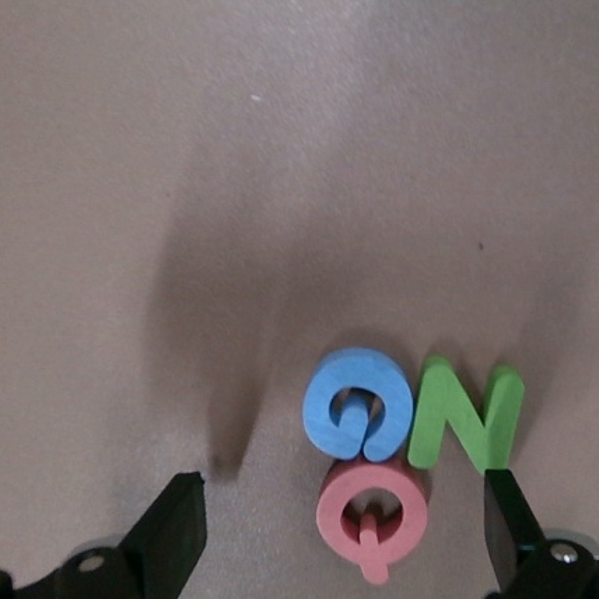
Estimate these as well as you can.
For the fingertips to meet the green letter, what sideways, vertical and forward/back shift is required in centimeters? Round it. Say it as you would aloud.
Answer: Three centimetres right, three centimetres up, one centimetre back
